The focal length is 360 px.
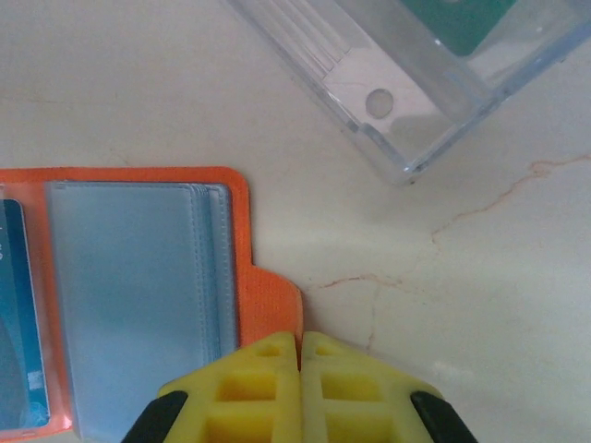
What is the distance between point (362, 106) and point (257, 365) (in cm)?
6.8

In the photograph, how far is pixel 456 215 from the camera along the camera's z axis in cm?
9.2

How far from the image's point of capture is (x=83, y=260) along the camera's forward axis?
12.1 centimetres

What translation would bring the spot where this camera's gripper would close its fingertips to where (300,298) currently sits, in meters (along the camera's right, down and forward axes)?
(0.001, -0.011, 0.015)

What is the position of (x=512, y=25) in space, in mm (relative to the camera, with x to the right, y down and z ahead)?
(50, -45, 82)

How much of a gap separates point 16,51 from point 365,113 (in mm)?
128

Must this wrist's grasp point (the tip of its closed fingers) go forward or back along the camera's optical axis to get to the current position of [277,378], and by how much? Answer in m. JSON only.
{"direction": "back", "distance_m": 0.024}

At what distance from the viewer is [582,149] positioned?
81 mm

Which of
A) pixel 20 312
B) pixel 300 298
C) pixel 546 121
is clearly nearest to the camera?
pixel 546 121

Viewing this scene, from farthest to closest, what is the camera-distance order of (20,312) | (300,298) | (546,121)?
(20,312), (300,298), (546,121)

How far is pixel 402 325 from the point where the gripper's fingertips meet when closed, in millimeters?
30

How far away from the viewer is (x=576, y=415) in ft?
0.299

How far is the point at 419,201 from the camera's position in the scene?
9.4 centimetres

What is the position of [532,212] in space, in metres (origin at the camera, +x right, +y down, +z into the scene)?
(0.058, -0.002, 0.087)

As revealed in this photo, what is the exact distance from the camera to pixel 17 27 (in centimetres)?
12.7

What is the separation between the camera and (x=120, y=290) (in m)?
0.119

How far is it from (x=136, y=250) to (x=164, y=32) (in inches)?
2.67

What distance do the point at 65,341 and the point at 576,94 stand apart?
16.9 cm

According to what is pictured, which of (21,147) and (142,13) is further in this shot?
(21,147)

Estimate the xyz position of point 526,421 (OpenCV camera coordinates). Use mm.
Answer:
(62, 53, 95)

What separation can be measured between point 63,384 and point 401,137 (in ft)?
0.477

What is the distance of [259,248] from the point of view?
11.2cm

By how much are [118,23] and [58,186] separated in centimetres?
5.7

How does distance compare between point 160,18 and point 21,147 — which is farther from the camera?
point 21,147

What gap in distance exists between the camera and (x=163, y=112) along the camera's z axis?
0.374ft

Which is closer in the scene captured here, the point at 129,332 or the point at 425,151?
the point at 425,151

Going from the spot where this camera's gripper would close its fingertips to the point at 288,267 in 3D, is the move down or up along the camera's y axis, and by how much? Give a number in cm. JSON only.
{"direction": "up", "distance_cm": 2.0}
